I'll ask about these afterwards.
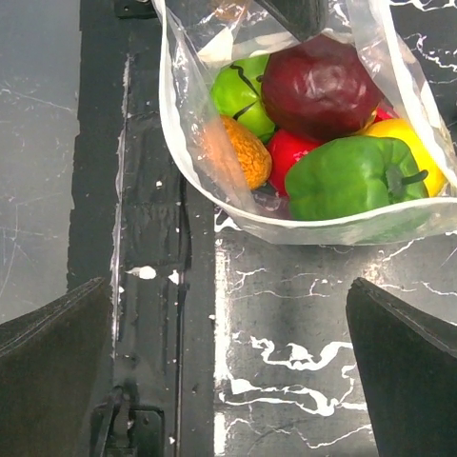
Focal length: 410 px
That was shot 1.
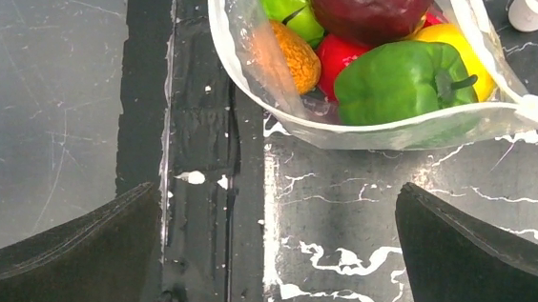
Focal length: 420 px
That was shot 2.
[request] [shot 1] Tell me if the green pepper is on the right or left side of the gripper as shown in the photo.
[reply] right
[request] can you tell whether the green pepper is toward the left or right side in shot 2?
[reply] right
